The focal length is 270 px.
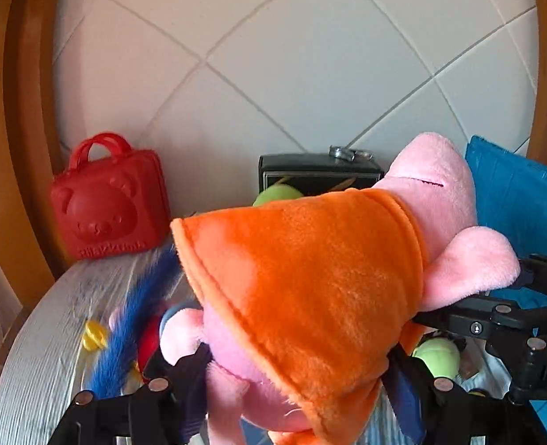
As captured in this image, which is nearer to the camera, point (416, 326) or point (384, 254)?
point (384, 254)

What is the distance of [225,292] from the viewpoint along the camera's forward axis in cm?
7.2

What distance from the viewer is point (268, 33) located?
0.532 metres

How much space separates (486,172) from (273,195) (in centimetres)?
40.4

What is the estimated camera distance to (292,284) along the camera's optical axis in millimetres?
74

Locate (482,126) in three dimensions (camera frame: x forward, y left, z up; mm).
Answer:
(634, -642, 334)

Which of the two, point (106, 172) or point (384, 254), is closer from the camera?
point (384, 254)

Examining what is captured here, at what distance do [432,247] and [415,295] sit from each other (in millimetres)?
23

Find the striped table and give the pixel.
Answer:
[34,359]

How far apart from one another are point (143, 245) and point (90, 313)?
0.676ft

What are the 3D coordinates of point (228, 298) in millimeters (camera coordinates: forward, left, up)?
(71, 12, -20)

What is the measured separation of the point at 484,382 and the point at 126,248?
2.513 feet

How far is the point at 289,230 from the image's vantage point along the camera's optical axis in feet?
0.271

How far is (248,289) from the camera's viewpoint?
72 mm

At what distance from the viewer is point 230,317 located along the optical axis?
0.069 m

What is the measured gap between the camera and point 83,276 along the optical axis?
0.538 meters

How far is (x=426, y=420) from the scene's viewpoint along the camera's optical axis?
52 mm

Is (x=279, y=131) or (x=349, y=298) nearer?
(x=349, y=298)
